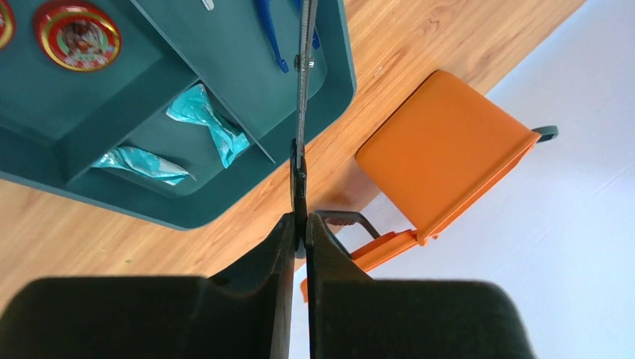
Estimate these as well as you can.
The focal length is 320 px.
From the lens, the round red tin seen at (76, 34) is about 4.5 in away.
The estimated depth of the surface at (60, 113) from the camera is 5.4 in.
The camera is separated from the surface at (608, 48) by 21.3 in.
